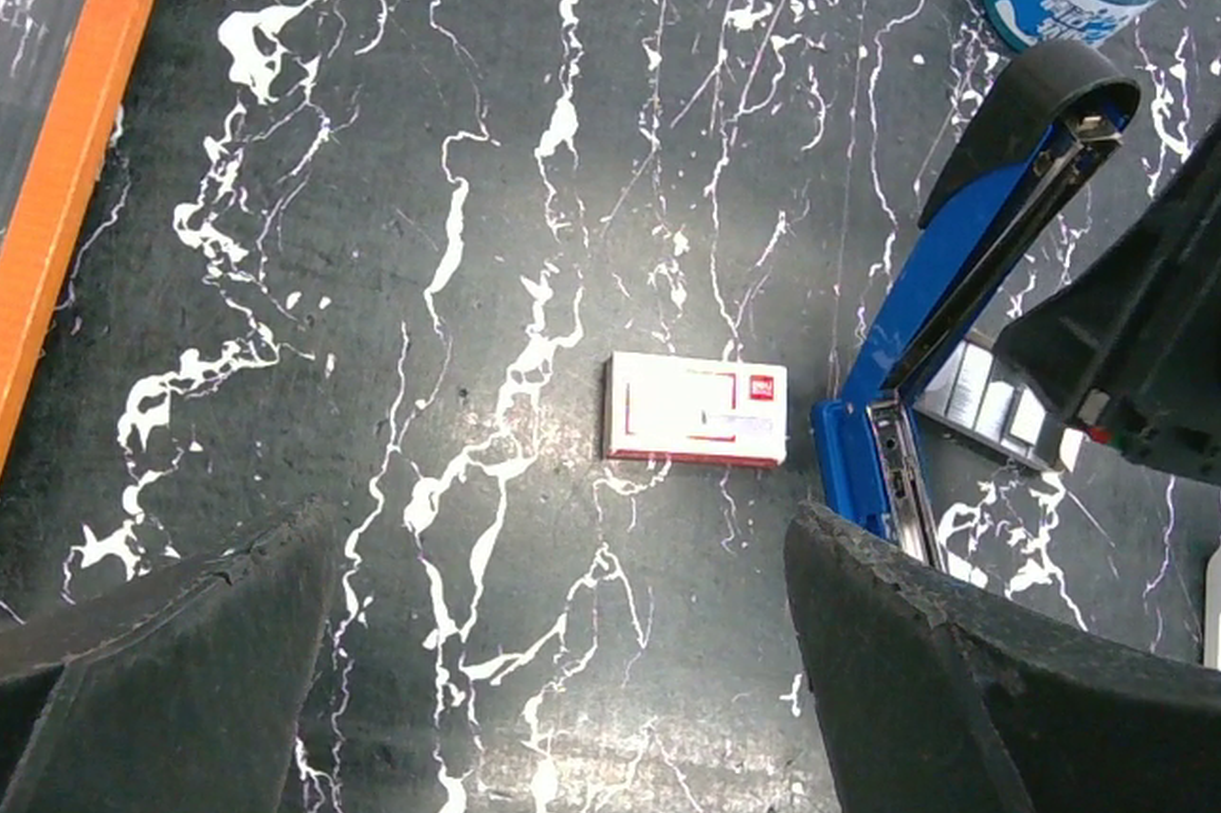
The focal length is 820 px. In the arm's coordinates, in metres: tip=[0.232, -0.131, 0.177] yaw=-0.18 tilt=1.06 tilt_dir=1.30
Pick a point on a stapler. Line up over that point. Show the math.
Stapler: pixel (962, 252)
Spot straight below the gripper: (494, 543)
Gap right in the picture ~ 0.127 m
Gap up in the picture ~ 0.081 m
Picture right, in the arm's axes = (cos(yaw), sin(yaw)) = (cos(-0.18), sin(-0.18)) = (0.984, -0.179)
Picture up, in the arm's axes = (-sin(yaw), cos(yaw)) = (0.179, 0.984)
Move = gap right * picture right + gap up * picture up = 0.127 * (0.984, -0.179) + 0.081 * (0.179, 0.984) = (0.139, 0.057) m
New position = tip + move = (0.232, -0.131) + (0.139, 0.057) = (0.371, -0.074) m
Length of the move = sqrt(0.139**2 + 0.057**2) = 0.150 m
Lined up to begin with (within 0.02 m)? 0.150 >= 0.02, so no
